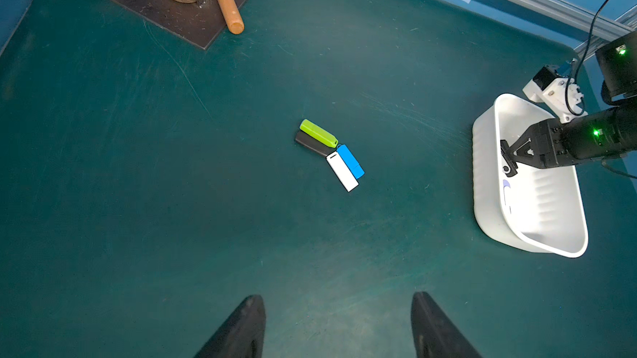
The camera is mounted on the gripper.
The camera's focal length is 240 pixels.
What's the camera depth reading for the dark base plate at column 177, row 15, in inches?
13.6 inches
After a 6.5 inches push forward along its pointing axis, is the end effector still shy of the storage box at column 484, row 187?
yes
Give the lateral move that would center the gripper on the storage box at column 484, row 187. Answer in inches.
right by 8.4 inches
Give me the side offset to the dark base plate at column 177, row 15, measured from the fingertips. Answer in inches.
left by 9.1 inches
